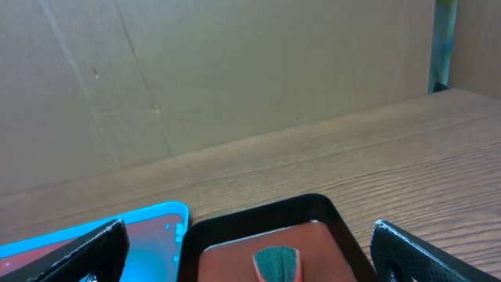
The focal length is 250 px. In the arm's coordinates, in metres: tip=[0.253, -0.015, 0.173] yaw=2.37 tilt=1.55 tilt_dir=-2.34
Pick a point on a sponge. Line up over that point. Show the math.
Sponge: at (277, 259)
Spot straight below the gripper: below the picture
Gap right in the picture ≈ -0.005 m
Gap up in the picture ≈ 0.115 m
Picture right, in the arm's axes = (cos(yaw), sin(yaw)) = (cos(2.37), sin(2.37)) = (-0.717, 0.697)
Picture up, in the arm's axes = (-sin(yaw), cos(yaw)) = (-0.697, -0.717)
Move = gap right × picture right + gap up × picture up = -0.005 × (-0.717, 0.697) + 0.115 × (-0.697, -0.717) = (-0.077, -0.086) m
Target = tip + move = (0.253, -0.015) + (-0.077, -0.086) = (0.176, -0.101) m
Length of the move = √((-0.077)² + (-0.086)²) = 0.115 m
Lined up already (within 0.02 m)? 0.115 ≥ 0.02, so no
